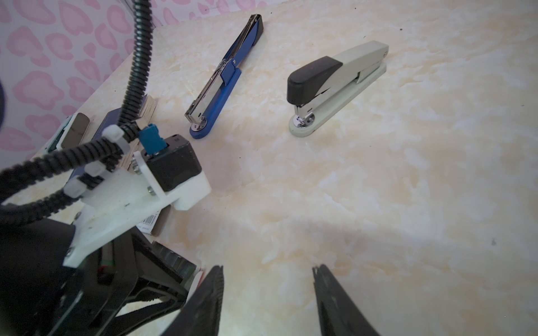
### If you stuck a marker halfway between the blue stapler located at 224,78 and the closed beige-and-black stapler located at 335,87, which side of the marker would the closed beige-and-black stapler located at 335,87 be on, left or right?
Right

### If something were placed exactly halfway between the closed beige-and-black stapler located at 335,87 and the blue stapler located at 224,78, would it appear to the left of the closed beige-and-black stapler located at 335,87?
Yes

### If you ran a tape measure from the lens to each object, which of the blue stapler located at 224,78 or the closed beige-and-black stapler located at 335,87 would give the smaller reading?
The closed beige-and-black stapler

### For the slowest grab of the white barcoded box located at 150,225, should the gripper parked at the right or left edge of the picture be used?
Right

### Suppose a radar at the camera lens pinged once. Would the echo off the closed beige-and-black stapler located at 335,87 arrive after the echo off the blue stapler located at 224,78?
No

